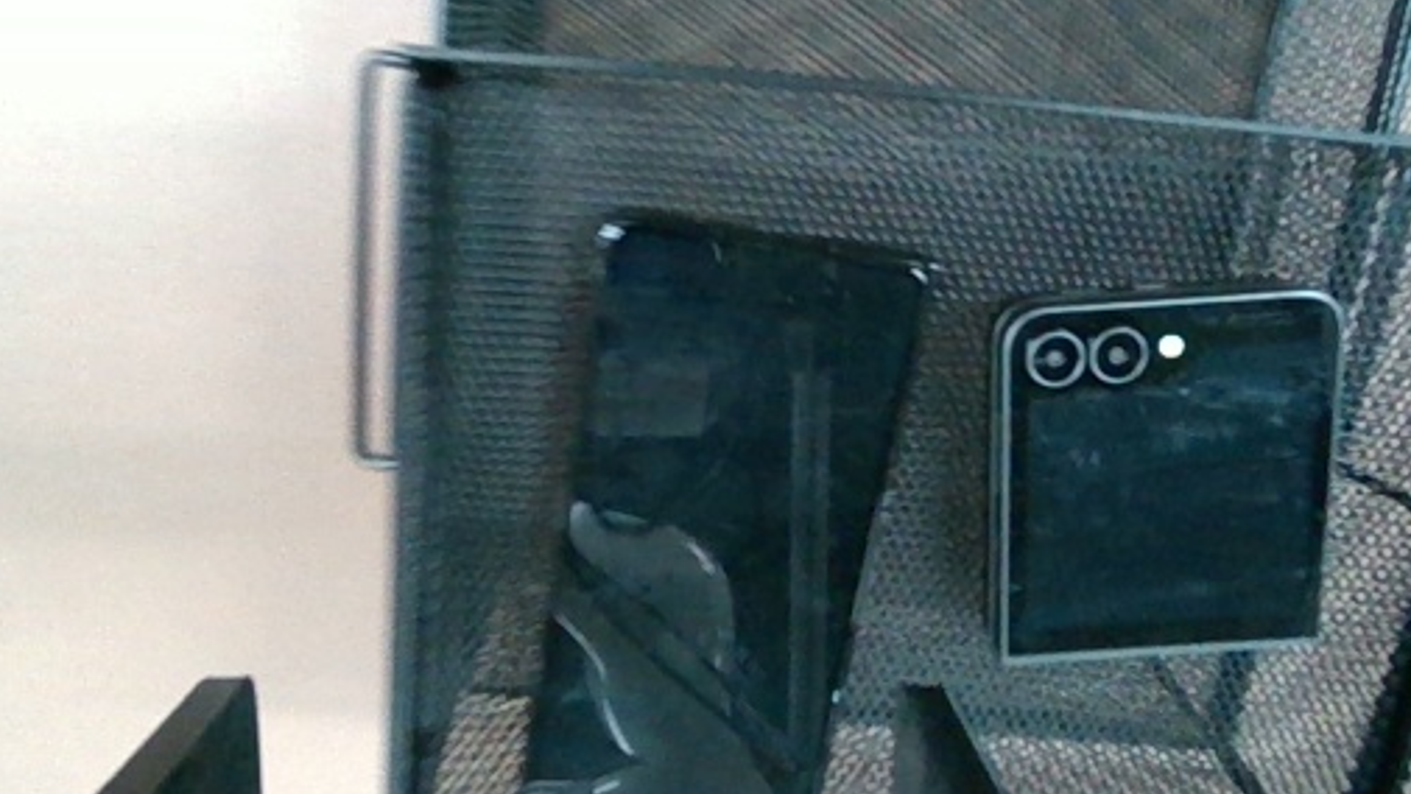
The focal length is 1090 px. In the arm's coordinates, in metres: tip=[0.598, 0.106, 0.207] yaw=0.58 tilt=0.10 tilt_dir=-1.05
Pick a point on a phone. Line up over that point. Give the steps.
Phone: at (1163, 423)
Where the gripper would land: (608, 506)
Gap right in the picture ≈ 0.118 m
Gap up in the picture ≈ 0.021 m
Picture right, in the arm's axes = (cos(yaw), sin(yaw)) = (cos(0.58), sin(0.58)) = (0.836, 0.548)
Picture up, in the arm's axes = (-sin(yaw), cos(yaw)) = (-0.548, 0.836)
Move = gap right × picture right + gap up × picture up = 0.118 × (0.836, 0.548) + 0.021 × (-0.548, 0.836) = (0.087, 0.082) m
New position = tip + move = (0.598, 0.106) + (0.087, 0.082) = (0.685, 0.188) m
Length of the move = √(0.087² + 0.082²) = 0.120 m
Already lined up (within 0.02 m)? 0.120 ≥ 0.02, so no
